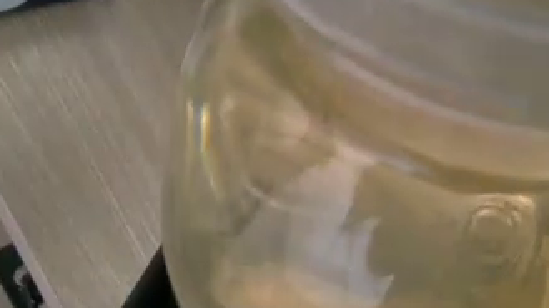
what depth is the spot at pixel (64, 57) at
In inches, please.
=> 18.0
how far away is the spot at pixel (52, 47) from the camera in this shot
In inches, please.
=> 18.0
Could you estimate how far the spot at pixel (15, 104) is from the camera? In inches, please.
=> 16.7
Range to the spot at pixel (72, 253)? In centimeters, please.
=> 40.3
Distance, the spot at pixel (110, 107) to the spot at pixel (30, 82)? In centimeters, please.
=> 5.9
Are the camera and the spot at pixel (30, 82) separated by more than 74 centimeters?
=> no
